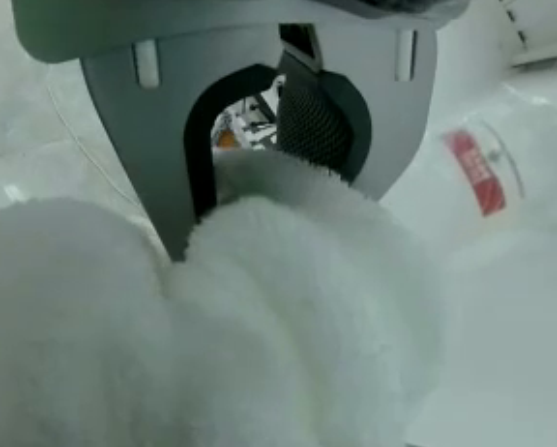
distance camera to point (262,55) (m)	0.068
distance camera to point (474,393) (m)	0.308
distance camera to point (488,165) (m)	0.521
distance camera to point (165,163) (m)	0.083
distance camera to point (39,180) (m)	0.845
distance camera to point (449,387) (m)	0.340
